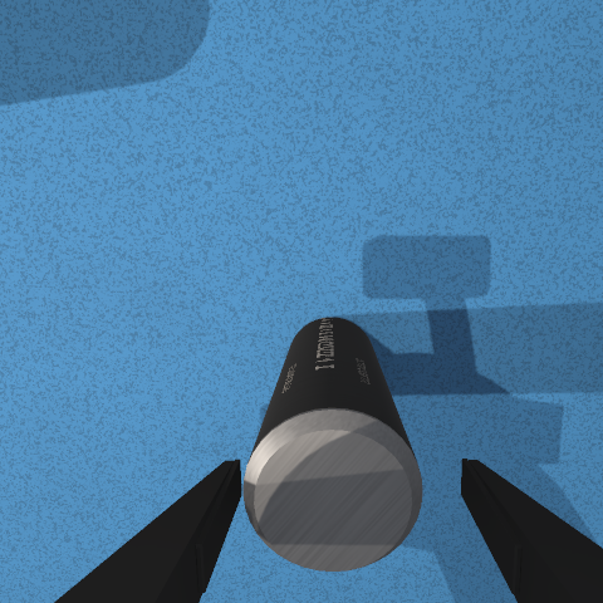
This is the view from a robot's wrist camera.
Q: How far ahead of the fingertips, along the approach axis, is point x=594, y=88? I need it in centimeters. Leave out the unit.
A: 11.0
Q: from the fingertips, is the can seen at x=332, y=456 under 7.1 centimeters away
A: yes
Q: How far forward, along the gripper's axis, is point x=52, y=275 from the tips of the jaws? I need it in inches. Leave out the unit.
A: 4.3
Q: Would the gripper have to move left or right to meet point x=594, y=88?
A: right
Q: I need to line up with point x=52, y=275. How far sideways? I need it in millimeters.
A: left: 178
